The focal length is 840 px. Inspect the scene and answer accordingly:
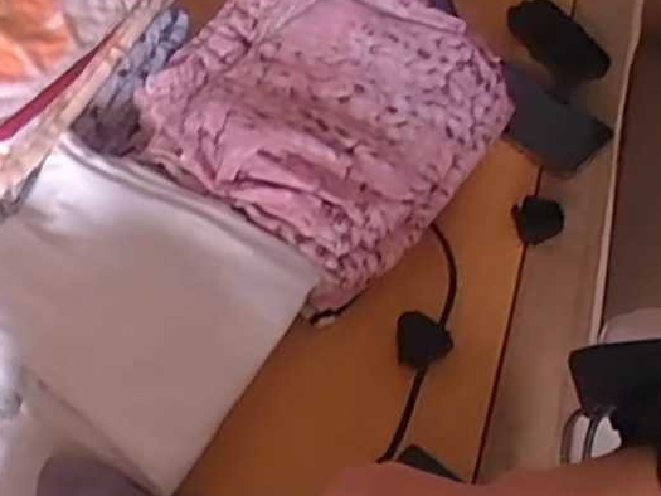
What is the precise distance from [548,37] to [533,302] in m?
0.271

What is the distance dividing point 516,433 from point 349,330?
135 mm

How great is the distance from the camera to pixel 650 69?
58.91 inches

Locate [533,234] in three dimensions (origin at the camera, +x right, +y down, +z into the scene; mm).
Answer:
(157, -10, 649)

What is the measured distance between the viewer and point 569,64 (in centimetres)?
74.2

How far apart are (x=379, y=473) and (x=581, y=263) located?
0.322 meters

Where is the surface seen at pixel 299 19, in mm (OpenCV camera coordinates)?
(-25, -183, 672)

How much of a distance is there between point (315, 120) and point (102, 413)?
0.249 metres

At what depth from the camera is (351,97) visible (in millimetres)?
647

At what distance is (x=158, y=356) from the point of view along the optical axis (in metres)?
0.546

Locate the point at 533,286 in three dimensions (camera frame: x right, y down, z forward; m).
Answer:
(0.156, 0.029, 0.644)

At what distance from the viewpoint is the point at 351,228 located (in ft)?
1.886

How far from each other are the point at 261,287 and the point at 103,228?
118mm

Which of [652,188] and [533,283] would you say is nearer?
[533,283]

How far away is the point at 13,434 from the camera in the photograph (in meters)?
0.537

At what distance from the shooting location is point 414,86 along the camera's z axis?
0.649 metres

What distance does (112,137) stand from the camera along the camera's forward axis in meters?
0.665

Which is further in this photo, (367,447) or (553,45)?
(553,45)

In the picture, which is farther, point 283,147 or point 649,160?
point 649,160

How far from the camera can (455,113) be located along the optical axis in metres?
0.644

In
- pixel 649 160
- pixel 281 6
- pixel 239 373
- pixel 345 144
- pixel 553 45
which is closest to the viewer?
pixel 239 373

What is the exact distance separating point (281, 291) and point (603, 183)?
11.58 inches

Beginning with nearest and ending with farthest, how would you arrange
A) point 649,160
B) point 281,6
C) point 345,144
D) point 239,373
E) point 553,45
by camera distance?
point 239,373
point 345,144
point 281,6
point 553,45
point 649,160
